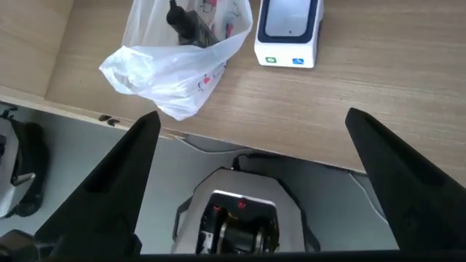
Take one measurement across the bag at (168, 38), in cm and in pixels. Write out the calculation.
Physical size ≈ 19.9 cm
Endpoints: (129, 18), (224, 67)
Apparent size = √((224 − 129)² + (67 − 18)²) = 107 px
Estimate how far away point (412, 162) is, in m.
0.081
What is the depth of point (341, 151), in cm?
37.3
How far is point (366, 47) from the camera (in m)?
0.393
